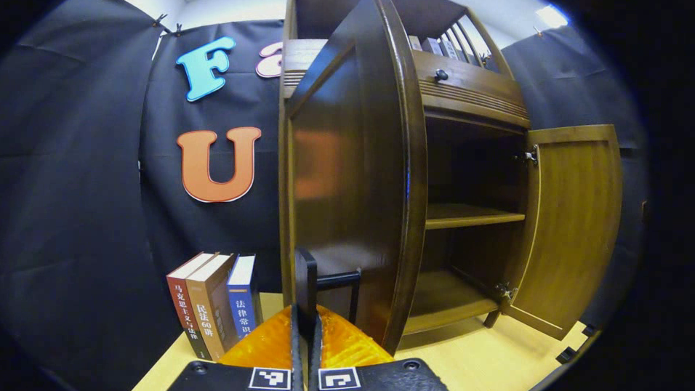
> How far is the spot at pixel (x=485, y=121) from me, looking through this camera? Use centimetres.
About 38.6 cm.
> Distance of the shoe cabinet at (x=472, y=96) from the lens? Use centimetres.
The shoe cabinet at (x=472, y=96) sits about 37.1 cm away.
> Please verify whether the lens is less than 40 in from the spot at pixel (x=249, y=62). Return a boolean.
true
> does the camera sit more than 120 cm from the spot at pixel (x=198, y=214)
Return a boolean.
false
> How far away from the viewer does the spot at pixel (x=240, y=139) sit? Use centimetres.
Approximately 72.3 cm.
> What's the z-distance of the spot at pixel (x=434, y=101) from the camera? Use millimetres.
The camera is 355 mm from the spot at pixel (x=434, y=101).
